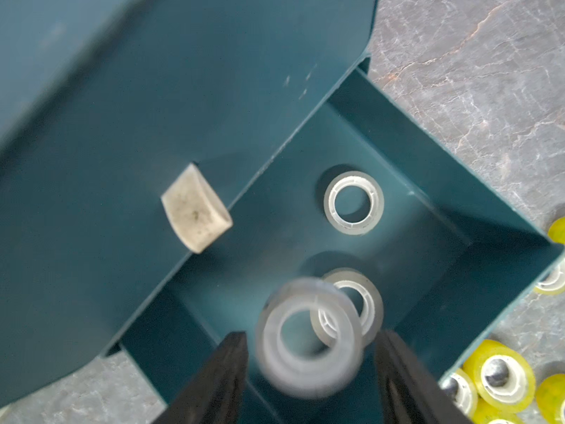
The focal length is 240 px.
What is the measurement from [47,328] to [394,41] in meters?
0.34

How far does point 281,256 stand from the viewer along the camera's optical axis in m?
0.18

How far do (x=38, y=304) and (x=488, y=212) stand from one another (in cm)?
18.4

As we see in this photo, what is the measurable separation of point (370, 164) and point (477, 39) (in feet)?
0.70

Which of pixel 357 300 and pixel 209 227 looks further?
pixel 357 300

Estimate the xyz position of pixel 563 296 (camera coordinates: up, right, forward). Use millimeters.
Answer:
(-74, 261, 194)

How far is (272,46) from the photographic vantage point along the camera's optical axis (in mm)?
68

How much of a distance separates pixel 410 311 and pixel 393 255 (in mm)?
37

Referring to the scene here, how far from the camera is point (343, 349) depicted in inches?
3.44

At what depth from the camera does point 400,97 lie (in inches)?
9.82

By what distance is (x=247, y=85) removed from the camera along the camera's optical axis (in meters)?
0.07

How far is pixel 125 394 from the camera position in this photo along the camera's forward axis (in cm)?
28.2

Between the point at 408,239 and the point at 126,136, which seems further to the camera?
the point at 408,239

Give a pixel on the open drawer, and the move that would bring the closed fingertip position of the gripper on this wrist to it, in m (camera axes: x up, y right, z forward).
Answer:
(442, 165), offset (0.073, 0.076, 0.025)

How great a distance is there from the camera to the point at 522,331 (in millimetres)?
199

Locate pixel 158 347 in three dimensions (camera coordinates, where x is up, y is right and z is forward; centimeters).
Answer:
(-7.3, -7.0, 14.6)

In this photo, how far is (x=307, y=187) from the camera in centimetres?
18.1

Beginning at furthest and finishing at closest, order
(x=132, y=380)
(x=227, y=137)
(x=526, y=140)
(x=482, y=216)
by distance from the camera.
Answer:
(x=132, y=380), (x=526, y=140), (x=482, y=216), (x=227, y=137)

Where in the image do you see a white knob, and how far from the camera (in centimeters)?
[196,209], 7.2 centimeters
